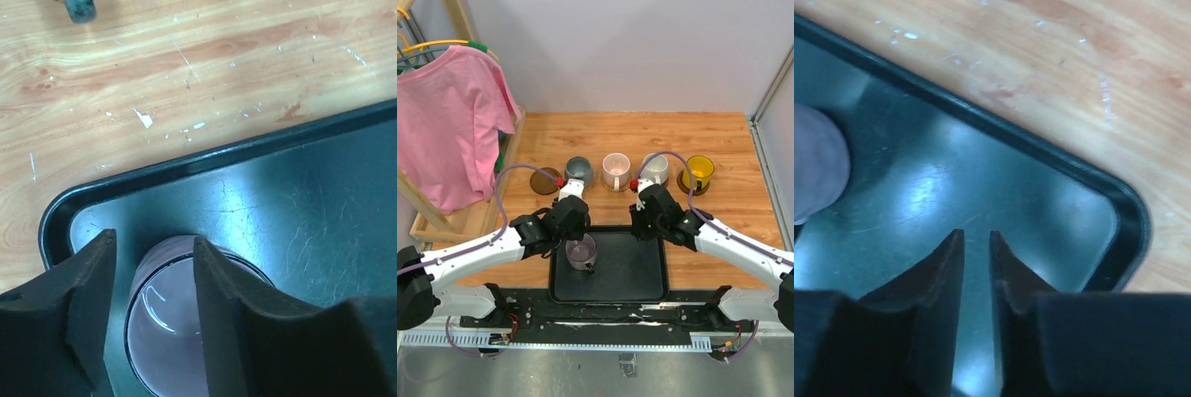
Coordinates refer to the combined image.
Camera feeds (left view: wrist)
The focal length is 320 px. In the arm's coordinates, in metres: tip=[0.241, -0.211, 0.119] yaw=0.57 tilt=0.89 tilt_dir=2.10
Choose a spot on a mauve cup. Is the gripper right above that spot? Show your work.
Mauve cup: at (175, 330)
Going straight down, the gripper lands at: (149, 226)
Gap right in the picture ≈ 0.023 m
Gap up in the picture ≈ -0.080 m
Picture right, in the arm's axes = (cos(yaw), sin(yaw)) = (cos(0.57), sin(0.57)) = (0.842, 0.540)
Picture up, in the arm's axes = (-sin(yaw), cos(yaw)) = (-0.540, 0.842)
Move = gap right × picture right + gap up × picture up = 0.023 × (0.842, 0.540) + (-0.080) × (-0.540, 0.842) = (0.063, -0.055) m
New position = tip + move = (0.241, -0.211) + (0.063, -0.055) = (0.304, -0.266) m
Length of the move = √(0.063² + (-0.055)²) = 0.084 m
Lined up (within 0.02 m)? 0.084 ≥ 0.02, so no
